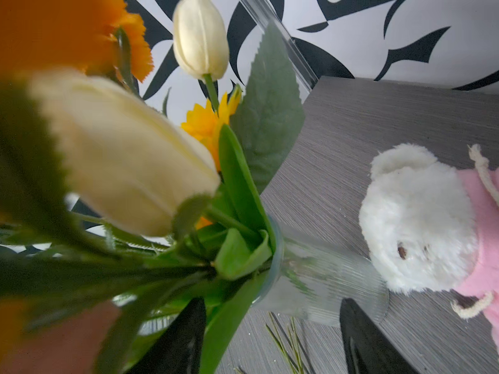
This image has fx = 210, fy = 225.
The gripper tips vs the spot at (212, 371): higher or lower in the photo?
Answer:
higher
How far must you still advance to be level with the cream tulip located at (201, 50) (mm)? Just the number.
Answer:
81
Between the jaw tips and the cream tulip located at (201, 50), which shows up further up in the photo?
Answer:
the cream tulip located at (201, 50)
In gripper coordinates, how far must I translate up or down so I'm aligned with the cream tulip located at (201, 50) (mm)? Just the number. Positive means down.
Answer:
-101
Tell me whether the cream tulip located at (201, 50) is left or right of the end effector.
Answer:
left
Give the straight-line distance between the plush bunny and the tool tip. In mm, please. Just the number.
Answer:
164
